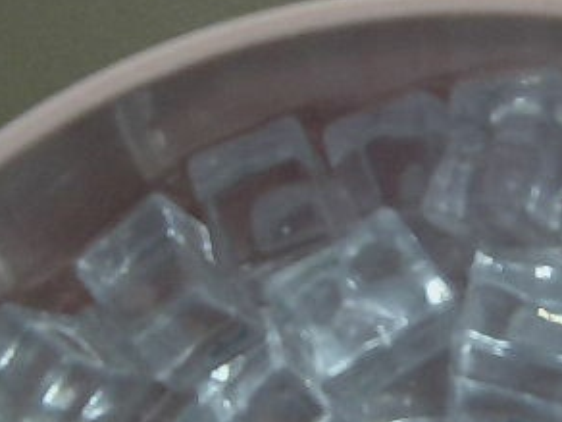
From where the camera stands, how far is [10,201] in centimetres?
12.0

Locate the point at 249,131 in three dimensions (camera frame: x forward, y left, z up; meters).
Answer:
(0.133, 0.005, 0.012)

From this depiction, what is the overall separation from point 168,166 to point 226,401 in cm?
4.5

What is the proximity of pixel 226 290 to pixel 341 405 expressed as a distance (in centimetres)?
2.8

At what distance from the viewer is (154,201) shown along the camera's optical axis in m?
0.142

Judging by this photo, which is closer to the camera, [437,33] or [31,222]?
[437,33]

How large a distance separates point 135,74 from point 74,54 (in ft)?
0.358

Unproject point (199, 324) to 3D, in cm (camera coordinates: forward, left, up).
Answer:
(15.1, 1.3, -1.9)

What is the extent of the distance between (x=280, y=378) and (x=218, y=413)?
13 mm

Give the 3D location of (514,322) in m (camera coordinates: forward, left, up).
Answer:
(0.142, -0.038, -0.018)

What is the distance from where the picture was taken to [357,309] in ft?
0.473

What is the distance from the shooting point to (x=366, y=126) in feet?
0.449

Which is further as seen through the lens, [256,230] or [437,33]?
[256,230]

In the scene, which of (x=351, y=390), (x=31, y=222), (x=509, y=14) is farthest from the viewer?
(x=351, y=390)

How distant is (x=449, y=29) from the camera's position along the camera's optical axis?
108 mm

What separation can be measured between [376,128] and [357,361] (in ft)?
0.126

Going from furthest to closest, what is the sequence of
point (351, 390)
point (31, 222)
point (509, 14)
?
point (351, 390) → point (31, 222) → point (509, 14)

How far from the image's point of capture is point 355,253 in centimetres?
14.2

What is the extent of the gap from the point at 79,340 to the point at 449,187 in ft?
0.213

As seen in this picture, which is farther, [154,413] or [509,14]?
[154,413]

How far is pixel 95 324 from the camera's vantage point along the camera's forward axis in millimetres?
150

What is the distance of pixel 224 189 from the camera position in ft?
0.462

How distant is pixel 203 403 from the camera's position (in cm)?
15.6
